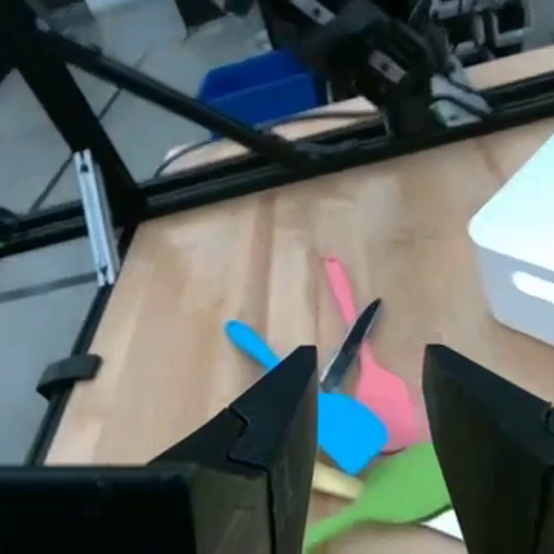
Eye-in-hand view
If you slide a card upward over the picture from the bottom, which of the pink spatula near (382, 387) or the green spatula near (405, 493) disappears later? The pink spatula
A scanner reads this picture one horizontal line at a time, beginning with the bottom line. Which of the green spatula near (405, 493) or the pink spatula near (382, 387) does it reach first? The green spatula
